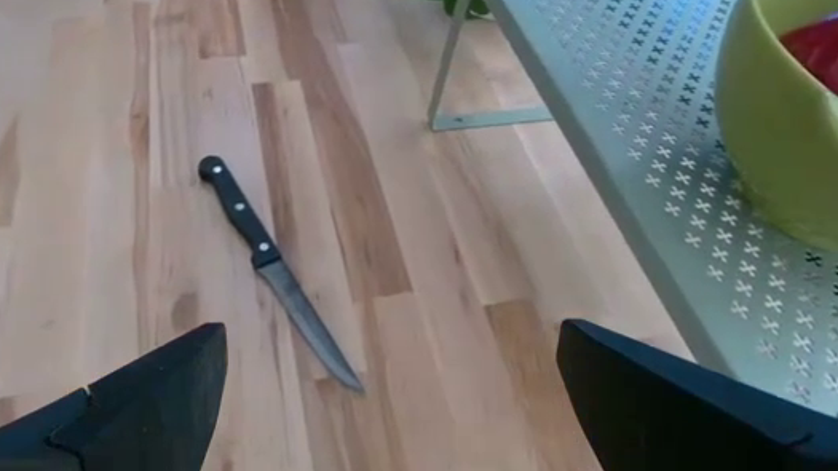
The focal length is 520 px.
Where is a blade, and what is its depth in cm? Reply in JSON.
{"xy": [276, 275], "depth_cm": 35.1}
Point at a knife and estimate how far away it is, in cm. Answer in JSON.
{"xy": [213, 171], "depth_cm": 38.8}
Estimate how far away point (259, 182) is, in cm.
40.1
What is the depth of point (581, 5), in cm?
29.9
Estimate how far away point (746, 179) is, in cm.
20.1
